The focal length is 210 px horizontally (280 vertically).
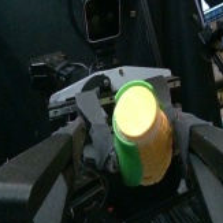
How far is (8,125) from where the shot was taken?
66.3 cm

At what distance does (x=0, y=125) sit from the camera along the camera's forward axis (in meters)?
0.66

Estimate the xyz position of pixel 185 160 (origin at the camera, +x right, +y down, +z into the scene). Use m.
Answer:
(0.042, 0.021, 0.123)

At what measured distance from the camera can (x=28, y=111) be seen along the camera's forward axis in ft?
2.19

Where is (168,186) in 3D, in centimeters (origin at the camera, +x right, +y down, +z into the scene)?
(19.8, 19.3, 74.6)

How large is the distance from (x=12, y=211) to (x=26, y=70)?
64.2cm

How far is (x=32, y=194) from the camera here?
0.08 metres

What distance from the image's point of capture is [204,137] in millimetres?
100

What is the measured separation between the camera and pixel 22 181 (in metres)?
0.08

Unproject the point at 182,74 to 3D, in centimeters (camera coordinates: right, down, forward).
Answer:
(25.5, -10.0, 75.6)

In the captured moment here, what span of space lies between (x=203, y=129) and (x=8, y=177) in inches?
3.56

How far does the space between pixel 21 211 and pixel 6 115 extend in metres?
0.66

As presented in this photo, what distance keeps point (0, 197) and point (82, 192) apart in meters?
0.44

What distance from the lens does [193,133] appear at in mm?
108

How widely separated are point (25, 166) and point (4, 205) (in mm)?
18

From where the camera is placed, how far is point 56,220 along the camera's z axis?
0.11m

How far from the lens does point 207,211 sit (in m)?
0.11
